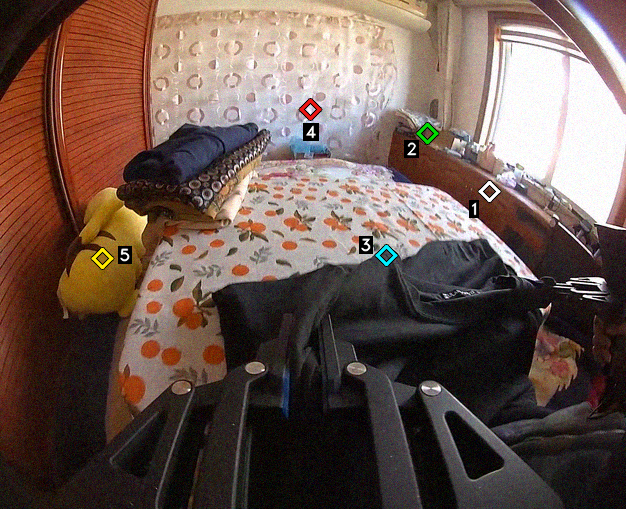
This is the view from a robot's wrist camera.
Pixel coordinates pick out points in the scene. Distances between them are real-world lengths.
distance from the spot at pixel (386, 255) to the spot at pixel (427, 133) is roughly 81 in
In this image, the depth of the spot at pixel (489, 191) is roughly 46 in.
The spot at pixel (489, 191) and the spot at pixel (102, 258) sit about 73 in from each other.
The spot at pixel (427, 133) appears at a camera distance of 65 in.
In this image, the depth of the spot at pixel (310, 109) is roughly 70 in.
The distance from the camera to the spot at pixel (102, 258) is 15 in.
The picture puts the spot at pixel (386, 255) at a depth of 8 in.
